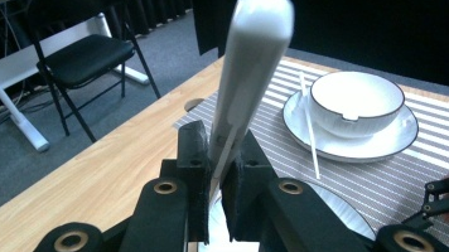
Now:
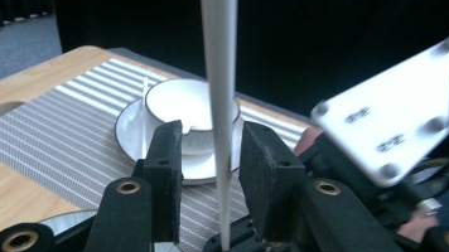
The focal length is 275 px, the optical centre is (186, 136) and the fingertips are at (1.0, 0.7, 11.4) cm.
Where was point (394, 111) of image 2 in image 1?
out of view
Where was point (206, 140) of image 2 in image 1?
[370, 125]
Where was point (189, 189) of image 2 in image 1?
[365, 166]
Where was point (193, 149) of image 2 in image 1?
[358, 133]
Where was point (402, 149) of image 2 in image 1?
out of view
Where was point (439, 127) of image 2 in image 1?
out of view
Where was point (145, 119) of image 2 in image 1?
[308, 108]
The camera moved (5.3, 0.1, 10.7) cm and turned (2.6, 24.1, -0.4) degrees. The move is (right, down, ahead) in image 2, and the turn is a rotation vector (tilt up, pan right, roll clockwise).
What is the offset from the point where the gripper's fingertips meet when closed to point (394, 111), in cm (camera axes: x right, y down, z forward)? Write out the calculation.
In image 1: out of view, so can't triangulate
Estimated depth ~ 13.5 cm
Right of the camera = (x - centre x) * depth / focal length = (394 - 186) * 13.5 / 275 = 10.2 cm
Down from the camera = (y - centre y) * depth / focal length = (111 - 136) * 13.5 / 275 = -1.2 cm
From the fingertips = (right, down, depth) - fingertips = (10.2, -1.2, 13.5) - (1.0, 0.7, 11.4) = (9.2, -1.9, 2.1) cm
Between the fingers? no
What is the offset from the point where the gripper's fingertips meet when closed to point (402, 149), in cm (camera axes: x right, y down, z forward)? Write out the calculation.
In image 1: out of view, so can't triangulate
Estimated depth ~ 12.7 cm
Right of the camera = (x - centre x) * depth / focal length = (402 - 186) * 12.7 / 275 = 10.0 cm
Down from the camera = (y - centre y) * depth / focal length = (149 - 136) * 12.7 / 275 = 0.6 cm
From the fingertips = (right, down, depth) - fingertips = (10.0, 0.6, 12.7) - (1.0, 0.7, 11.4) = (9.0, -0.1, 1.3) cm
Between the fingers? no
